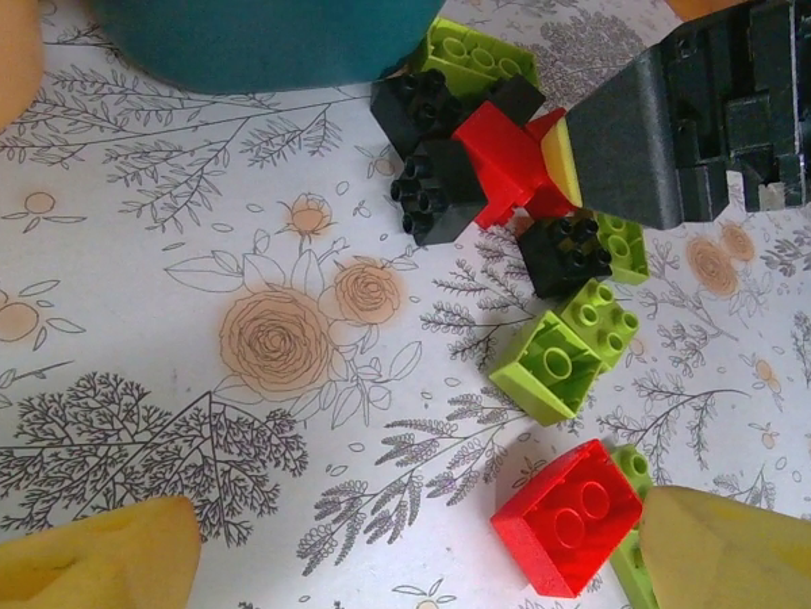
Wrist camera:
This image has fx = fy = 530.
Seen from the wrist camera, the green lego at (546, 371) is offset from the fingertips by 2 in to the right.
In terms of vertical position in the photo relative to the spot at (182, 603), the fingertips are further up.
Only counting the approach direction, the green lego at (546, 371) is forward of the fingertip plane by 4 in.
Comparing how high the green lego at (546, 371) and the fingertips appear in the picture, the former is higher.
